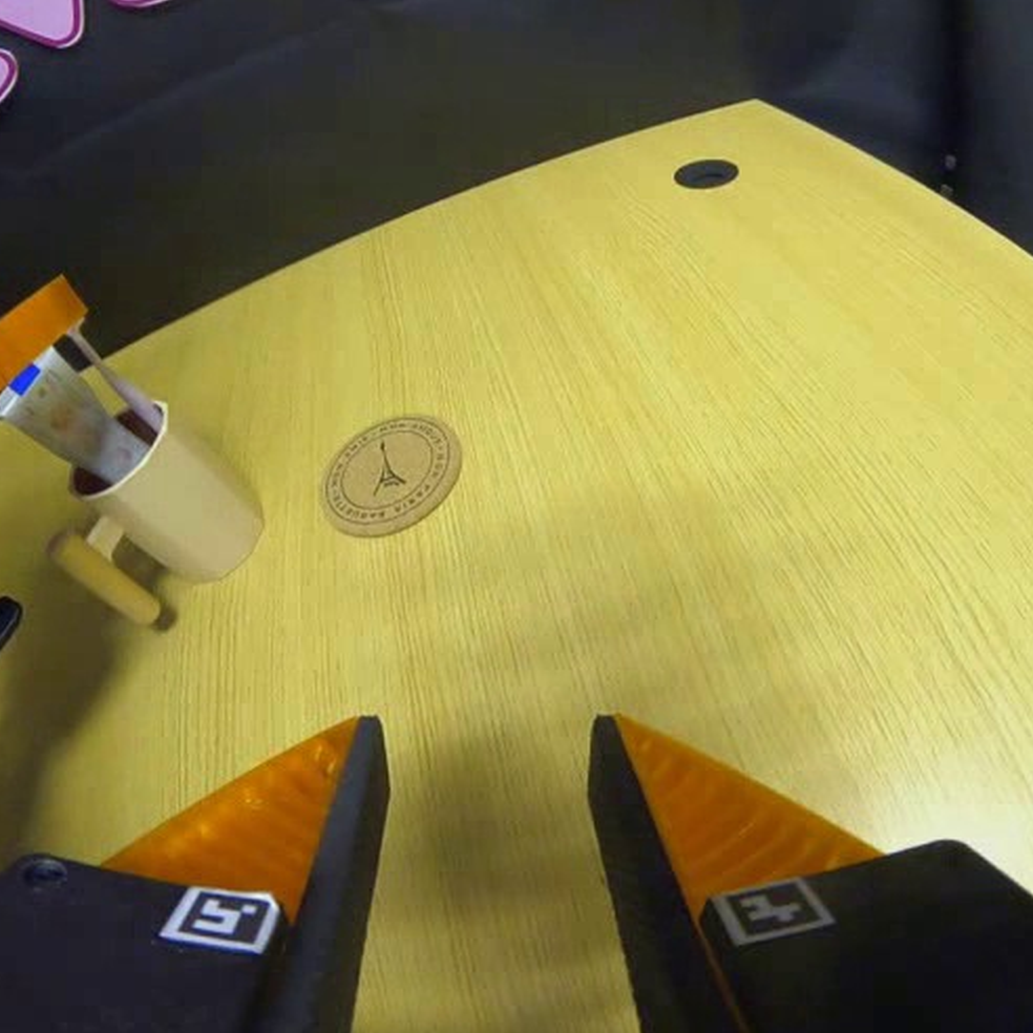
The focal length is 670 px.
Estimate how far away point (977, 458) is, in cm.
25.0
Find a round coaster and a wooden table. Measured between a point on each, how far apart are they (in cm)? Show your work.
Round coaster: at (391, 475), depth ≈ 39.3 cm
Wooden table: at (807, 502), depth ≈ 27.9 cm
Gap across the image ≈ 20.0 cm
Depth gap = 39.3 − 27.9 = 11.4 cm
Total distance = √(gap across the image² + depth gap²) = √(20.0² + 11.4²) = 23.0 cm
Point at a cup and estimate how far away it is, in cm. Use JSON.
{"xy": [183, 507], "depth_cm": 35.2}
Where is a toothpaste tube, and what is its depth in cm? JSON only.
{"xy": [68, 418], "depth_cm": 31.8}
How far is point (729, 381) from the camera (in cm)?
34.7
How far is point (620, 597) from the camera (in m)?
0.286
